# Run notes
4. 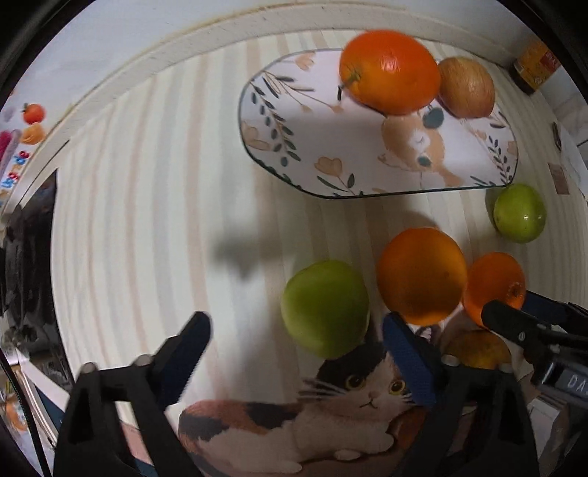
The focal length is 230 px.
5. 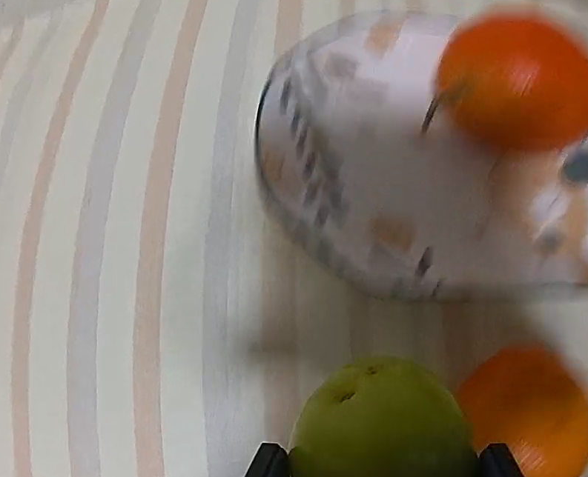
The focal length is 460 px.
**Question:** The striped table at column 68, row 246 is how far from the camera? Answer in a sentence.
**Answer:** The striped table at column 68, row 246 sits about 8.6 inches away.

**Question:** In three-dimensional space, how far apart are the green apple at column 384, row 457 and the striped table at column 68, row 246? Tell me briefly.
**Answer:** It comes to 7.6 inches.

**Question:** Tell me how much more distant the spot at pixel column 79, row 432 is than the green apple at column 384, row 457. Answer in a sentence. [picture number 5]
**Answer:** The spot at pixel column 79, row 432 is 3.7 inches farther back.

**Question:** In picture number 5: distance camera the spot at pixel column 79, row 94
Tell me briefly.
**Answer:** 10.0 inches or so.

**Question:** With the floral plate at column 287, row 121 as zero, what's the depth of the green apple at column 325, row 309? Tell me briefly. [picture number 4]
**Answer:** Something like -1.7 inches.

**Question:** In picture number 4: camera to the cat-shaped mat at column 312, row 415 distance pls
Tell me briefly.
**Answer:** It's about 5.9 inches away.

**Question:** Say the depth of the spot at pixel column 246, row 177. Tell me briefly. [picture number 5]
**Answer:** 8.8 inches, roughly.

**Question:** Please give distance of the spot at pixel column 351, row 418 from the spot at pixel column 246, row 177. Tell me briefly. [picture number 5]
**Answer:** The distance is about 5.9 inches.

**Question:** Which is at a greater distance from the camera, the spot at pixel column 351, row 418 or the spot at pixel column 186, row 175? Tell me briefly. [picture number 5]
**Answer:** It's the spot at pixel column 186, row 175.

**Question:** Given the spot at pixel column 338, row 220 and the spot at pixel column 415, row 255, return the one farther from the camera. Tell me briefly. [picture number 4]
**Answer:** The spot at pixel column 338, row 220 sits farther back.

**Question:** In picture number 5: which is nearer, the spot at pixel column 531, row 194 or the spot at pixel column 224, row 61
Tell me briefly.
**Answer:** The spot at pixel column 531, row 194, it seems.

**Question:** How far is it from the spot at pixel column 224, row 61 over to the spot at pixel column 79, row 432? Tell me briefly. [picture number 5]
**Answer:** I get 8.3 inches.

